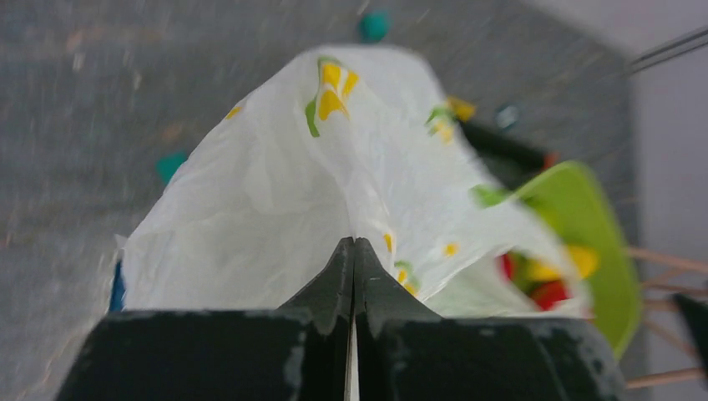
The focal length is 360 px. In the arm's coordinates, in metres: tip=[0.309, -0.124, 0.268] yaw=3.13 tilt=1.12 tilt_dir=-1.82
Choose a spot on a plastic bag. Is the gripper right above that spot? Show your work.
Plastic bag: at (335, 159)
Going straight down, the gripper lands at: (250, 260)
Error right in the image ≈ 0.004 m
Error up in the image ≈ 0.047 m
Image right, in the arm's axes = (cos(yaw), sin(yaw)) = (cos(3.13), sin(3.13)) = (-1.000, 0.012)
Image up, in the arm's axes = (-sin(yaw), cos(yaw)) = (-0.012, -1.000)
Move = error right × image right + error up × image up = 0.004 × (-1.000, 0.012) + 0.047 × (-0.012, -1.000) = (-0.005, -0.047) m
New position = tip + move = (0.309, -0.124) + (-0.005, -0.047) = (0.304, -0.171) m
Length of the move = √((-0.005)² + (-0.047)²) = 0.047 m
Lined up (within 0.02 m)? 0.047 ≥ 0.02, so no
